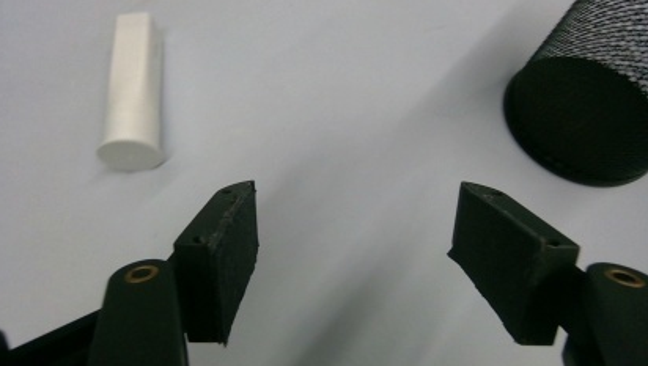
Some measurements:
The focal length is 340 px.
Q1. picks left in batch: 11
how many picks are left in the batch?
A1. There are 11 picks left in the batch.

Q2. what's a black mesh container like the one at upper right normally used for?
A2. It's normally used to hold pens, pencils and other small desk items.

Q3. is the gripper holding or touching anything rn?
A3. No, the jaws are open with nothing between them.

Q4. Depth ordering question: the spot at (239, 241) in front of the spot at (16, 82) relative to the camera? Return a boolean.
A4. true

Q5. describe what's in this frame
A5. Two open black gripper jaws over a white surface, with a small off-white piece at upper left and a black mesh container at upper right.

